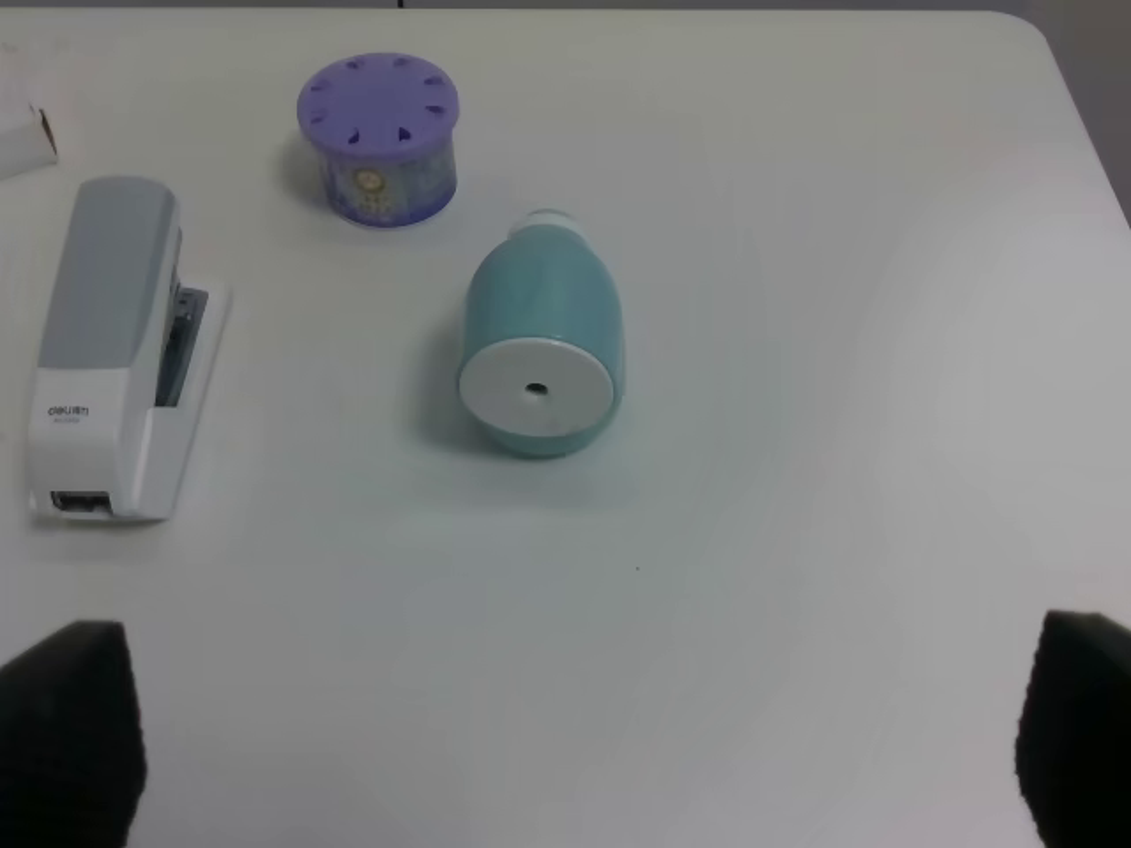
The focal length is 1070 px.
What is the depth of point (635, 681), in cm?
39.0
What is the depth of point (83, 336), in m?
0.39
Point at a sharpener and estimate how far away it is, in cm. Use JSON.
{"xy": [539, 345], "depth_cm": 38.9}
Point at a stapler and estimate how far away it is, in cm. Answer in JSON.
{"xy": [122, 345], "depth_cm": 39.1}
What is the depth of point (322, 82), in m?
0.50
